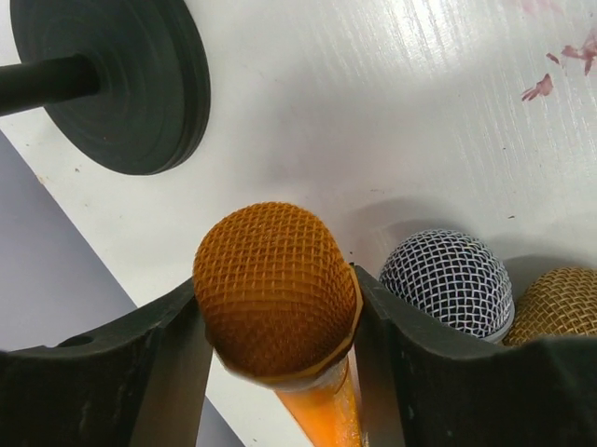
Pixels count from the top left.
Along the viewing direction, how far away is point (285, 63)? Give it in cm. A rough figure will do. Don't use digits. Fifteen centimetres
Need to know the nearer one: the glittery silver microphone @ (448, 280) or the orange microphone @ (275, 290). The orange microphone
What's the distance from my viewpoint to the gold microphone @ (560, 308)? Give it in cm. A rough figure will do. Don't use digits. Twelve centimetres
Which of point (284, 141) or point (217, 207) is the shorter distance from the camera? Point (284, 141)
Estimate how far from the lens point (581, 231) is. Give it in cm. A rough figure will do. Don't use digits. Fourteen centimetres
